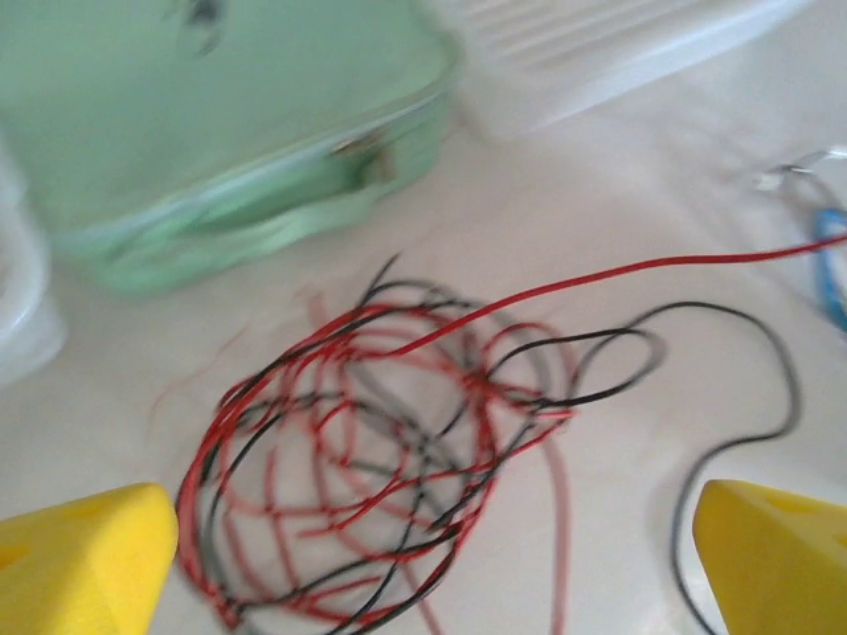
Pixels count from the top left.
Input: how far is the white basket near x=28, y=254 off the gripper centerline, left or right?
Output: Left by 6.6 in
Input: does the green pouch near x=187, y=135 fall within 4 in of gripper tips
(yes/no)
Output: No
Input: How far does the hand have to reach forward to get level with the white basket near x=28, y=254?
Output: 5.3 in
